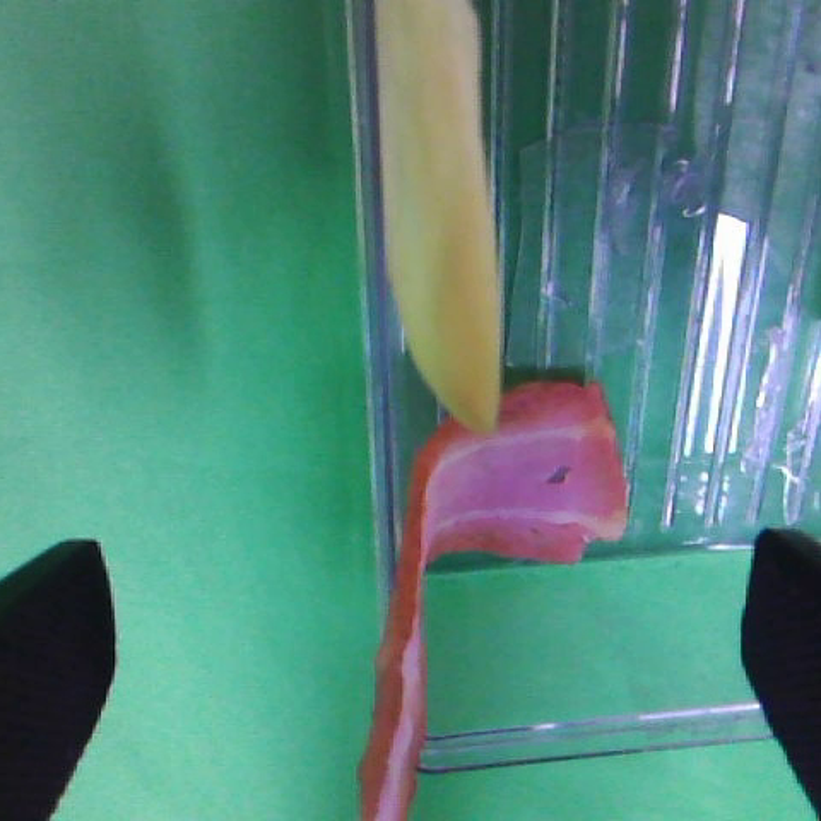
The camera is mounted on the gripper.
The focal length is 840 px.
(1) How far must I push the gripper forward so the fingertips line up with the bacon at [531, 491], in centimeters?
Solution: 7.3 cm
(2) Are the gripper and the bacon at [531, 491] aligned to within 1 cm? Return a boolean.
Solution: false
